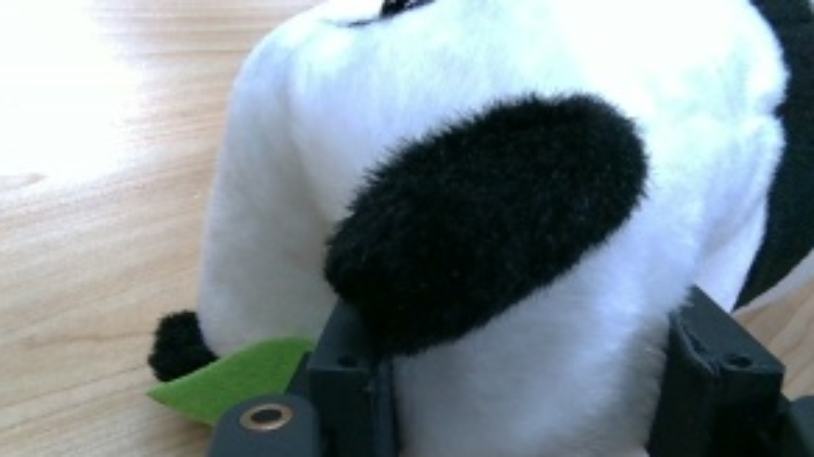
(1) Report the longest visible dimension of the black ear. Give it in meters. Number only.
Solution: 0.053
(2) How wide do my fingers need to spread to hold the black ear? Give it in meters. Number only.
Solution: 0.029
